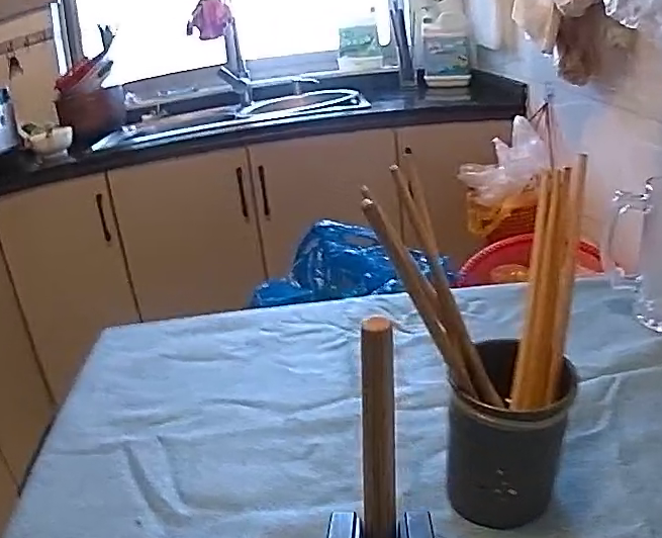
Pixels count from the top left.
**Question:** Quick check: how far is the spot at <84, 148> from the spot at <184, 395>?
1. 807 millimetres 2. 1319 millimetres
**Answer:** 2

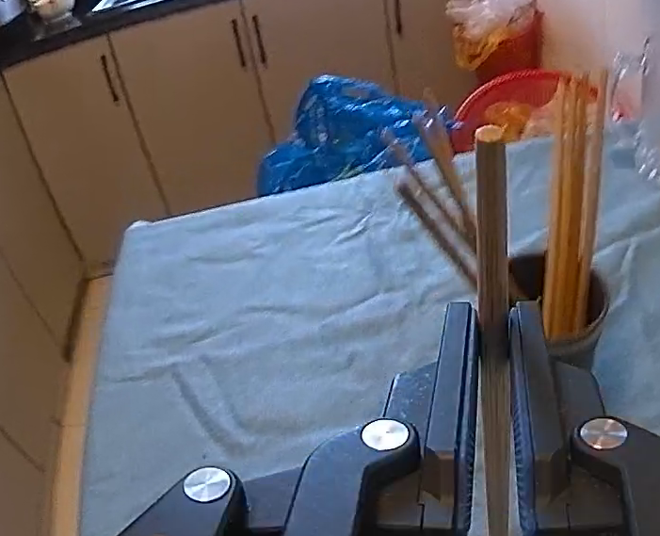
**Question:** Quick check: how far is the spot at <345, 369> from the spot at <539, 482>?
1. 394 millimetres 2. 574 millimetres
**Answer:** 1

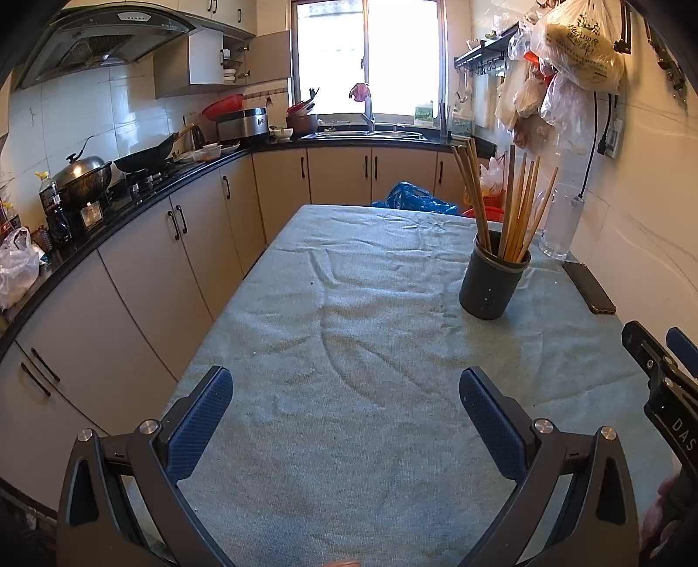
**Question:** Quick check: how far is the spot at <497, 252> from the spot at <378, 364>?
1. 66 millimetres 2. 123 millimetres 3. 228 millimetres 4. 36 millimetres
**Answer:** 3

